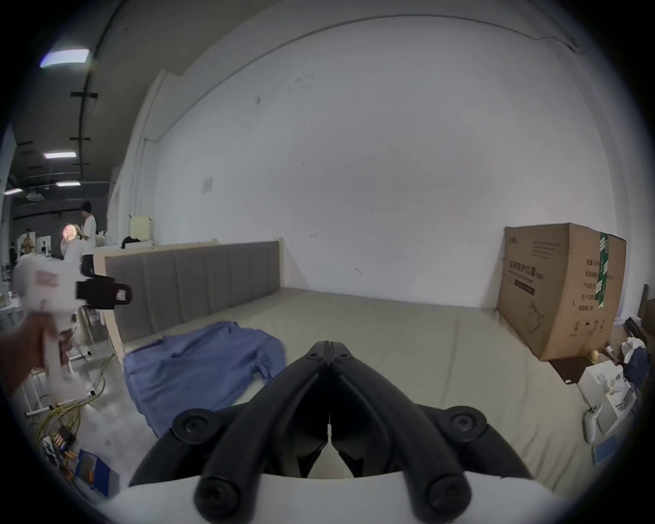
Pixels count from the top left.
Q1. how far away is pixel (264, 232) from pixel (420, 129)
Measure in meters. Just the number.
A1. 1.38

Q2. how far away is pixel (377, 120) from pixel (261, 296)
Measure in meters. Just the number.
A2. 1.43

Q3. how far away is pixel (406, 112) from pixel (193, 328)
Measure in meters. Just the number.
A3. 1.72

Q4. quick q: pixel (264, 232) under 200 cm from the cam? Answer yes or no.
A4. Yes

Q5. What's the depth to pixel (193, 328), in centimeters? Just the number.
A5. 70

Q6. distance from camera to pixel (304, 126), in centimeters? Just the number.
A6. 127

